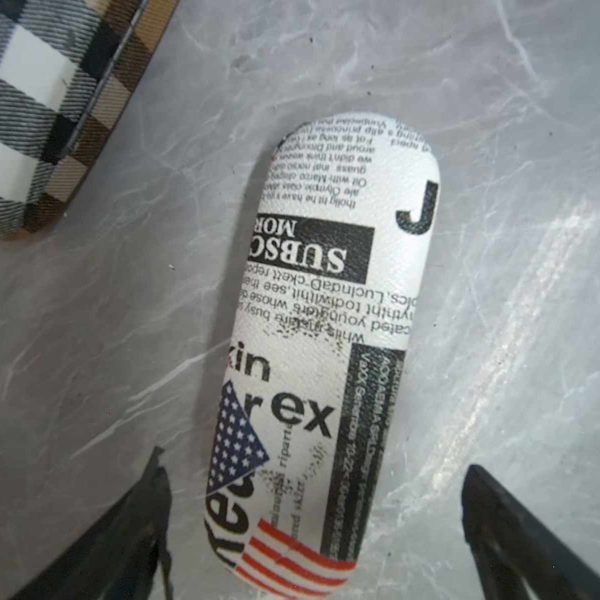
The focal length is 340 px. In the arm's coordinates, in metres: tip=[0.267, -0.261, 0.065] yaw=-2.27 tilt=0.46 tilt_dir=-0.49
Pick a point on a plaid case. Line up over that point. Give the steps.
Plaid case: at (14, 65)
Where the gripper would land: (323, 466)
Gap right in the image ~ -0.096 m
Gap up in the image ~ 0.118 m
Image right, in the arm's axes = (cos(yaw), sin(yaw)) = (cos(-2.27), sin(-2.27)) = (-0.644, -0.765)
Image up, in the arm's axes = (-sin(yaw), cos(yaw)) = (0.765, -0.644)
Move = gap right * image right + gap up * image up = -0.096 * (-0.644, -0.765) + 0.118 * (0.765, -0.644) = (0.152, -0.003) m
Target = tip + move = (0.267, -0.261) + (0.152, -0.003) = (0.419, -0.264) m
Distance to move = sqrt(0.152**2 + (-0.003)**2) = 0.152 m
Already lined up (within 0.02 m)? 0.152 >= 0.02, so no
